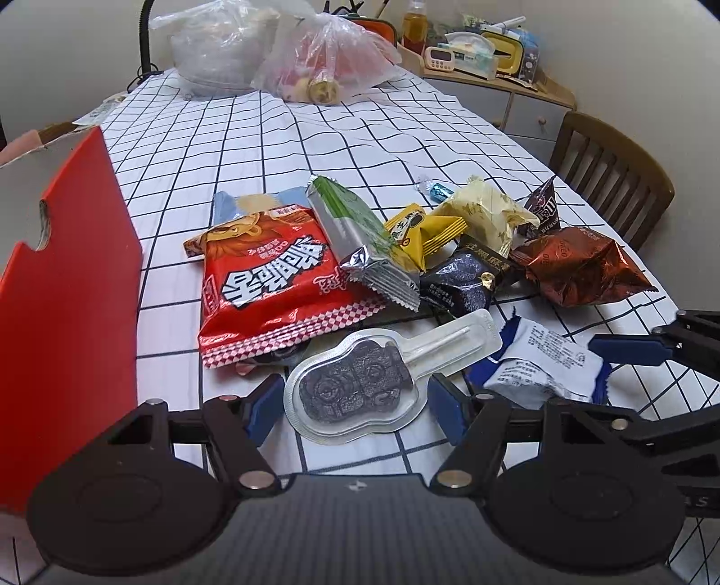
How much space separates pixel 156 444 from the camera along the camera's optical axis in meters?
0.069

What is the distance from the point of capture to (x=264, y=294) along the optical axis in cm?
16.8

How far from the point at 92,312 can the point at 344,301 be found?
0.130 metres

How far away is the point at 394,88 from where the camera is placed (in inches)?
22.42

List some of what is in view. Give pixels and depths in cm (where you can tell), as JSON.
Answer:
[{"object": "silver-green wafer pack", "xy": [360, 243], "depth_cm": 17.4}, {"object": "worktop", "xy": [270, 135], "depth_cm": 37.0}, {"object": "clear blister-packed chocolate lollipop", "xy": [355, 392]}]

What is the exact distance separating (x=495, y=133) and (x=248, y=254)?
45.5cm

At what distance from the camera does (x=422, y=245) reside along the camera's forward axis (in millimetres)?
214

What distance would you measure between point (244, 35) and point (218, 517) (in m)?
0.657

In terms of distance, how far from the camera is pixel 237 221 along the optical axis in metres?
0.202

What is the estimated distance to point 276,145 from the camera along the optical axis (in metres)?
0.354

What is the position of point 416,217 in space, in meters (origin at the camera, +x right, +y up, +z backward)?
(0.041, 0.056, -0.223)

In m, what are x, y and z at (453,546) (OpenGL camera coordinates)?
(0.015, -0.039, -0.041)

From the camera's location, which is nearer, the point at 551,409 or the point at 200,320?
the point at 551,409

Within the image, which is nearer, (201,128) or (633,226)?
(201,128)

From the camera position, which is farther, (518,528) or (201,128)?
(201,128)

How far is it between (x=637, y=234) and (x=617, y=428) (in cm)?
92.6

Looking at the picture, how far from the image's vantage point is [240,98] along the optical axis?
47.7cm

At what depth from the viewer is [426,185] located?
302mm
